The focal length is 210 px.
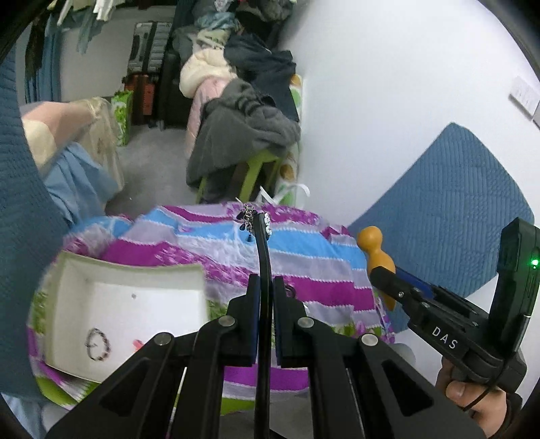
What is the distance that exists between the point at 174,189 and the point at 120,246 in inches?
30.79

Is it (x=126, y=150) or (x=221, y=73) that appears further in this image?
(x=126, y=150)

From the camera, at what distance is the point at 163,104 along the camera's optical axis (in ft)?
3.800

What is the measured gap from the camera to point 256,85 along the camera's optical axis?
78.5 cm

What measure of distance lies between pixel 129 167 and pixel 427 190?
1.384 m

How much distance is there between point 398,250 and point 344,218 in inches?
10.79

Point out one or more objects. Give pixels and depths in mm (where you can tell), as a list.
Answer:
- thin black hairpin (262, 257)
- dark bead bracelet (98, 344)
- white open box (132, 304): 298 mm

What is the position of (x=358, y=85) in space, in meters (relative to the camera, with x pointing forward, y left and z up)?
(0.569, -0.335, 0.509)

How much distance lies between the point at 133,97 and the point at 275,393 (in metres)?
1.749

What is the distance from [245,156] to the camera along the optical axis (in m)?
0.706

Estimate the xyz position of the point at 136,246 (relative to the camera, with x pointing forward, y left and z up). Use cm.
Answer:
(34.8, 25.1, -3.7)

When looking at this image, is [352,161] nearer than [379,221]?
No

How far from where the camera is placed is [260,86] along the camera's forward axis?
788 millimetres

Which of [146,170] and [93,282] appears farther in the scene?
[146,170]

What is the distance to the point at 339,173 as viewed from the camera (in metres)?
0.721

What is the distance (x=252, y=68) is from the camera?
80.2 cm

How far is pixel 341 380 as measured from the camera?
0.153 feet

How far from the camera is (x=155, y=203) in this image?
3.103ft
